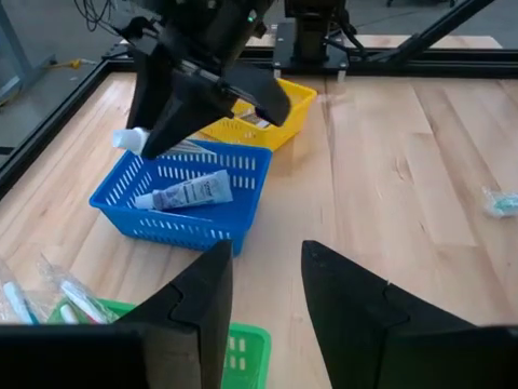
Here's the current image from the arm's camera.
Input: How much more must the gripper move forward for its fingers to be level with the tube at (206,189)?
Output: 25.7 cm.
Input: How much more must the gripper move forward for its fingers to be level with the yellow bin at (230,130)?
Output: 34.0 cm.
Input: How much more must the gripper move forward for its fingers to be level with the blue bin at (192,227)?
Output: 18.5 cm.
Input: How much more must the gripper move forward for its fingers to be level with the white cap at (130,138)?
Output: 17.9 cm.
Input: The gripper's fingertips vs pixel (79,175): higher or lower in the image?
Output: Lower.
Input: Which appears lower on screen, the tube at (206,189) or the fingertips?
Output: The fingertips.
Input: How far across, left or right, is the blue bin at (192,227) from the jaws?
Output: 5.0 cm left.
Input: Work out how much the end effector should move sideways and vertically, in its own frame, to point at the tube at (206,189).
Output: 4.3 cm left and 6.4 cm down.
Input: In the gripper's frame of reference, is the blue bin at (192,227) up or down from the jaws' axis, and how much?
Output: 7.5 cm down.
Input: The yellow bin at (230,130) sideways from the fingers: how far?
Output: 2.0 cm left.
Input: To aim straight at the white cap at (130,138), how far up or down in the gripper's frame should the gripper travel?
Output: 0.5 cm up.
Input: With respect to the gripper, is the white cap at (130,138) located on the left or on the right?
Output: Left.
